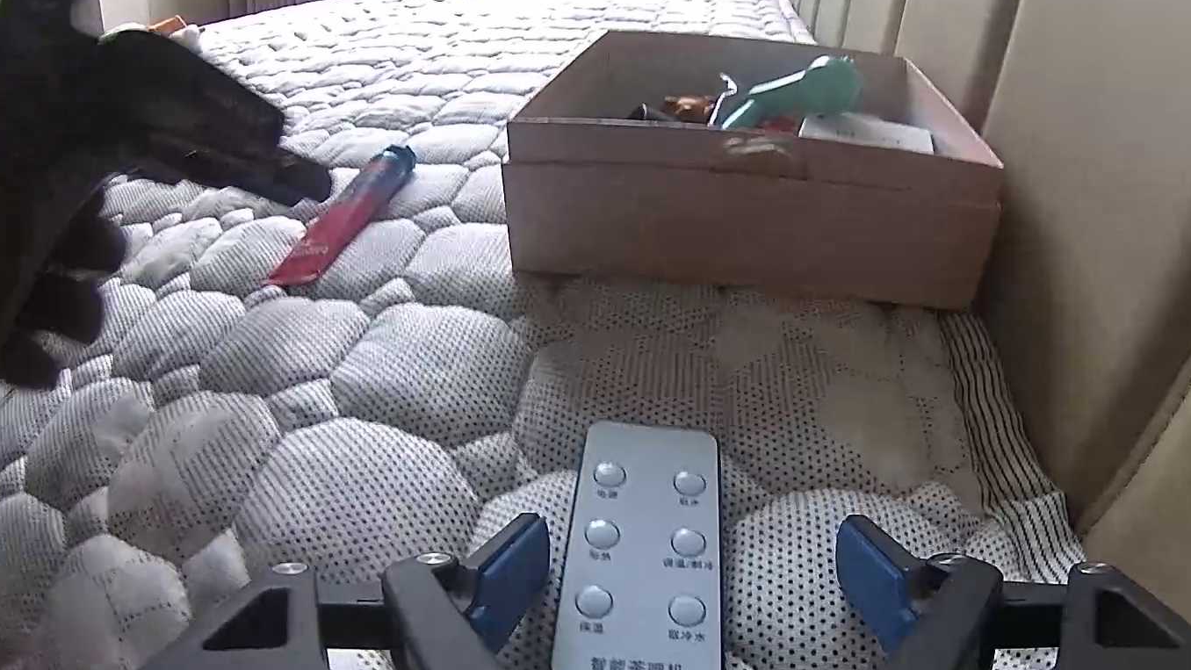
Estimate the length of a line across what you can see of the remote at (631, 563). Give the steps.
Real size: about 3.6 cm
Edges: (565, 557), (720, 572)
Size in pixels = sqrt((720 - 565)^2 + (572 - 557)^2) = 156 px
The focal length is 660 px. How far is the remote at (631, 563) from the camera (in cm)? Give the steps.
Distance = focal length * real size / size in pixels = 660 * 3.6 / 156 = 15.2 cm
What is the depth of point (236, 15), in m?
1.769
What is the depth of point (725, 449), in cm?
20.8
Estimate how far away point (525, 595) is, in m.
0.121
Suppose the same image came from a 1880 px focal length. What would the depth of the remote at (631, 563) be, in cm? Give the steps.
Distance = focal length * real size / size in pixels = 1880 * 3.6 / 156 = 43.4 cm
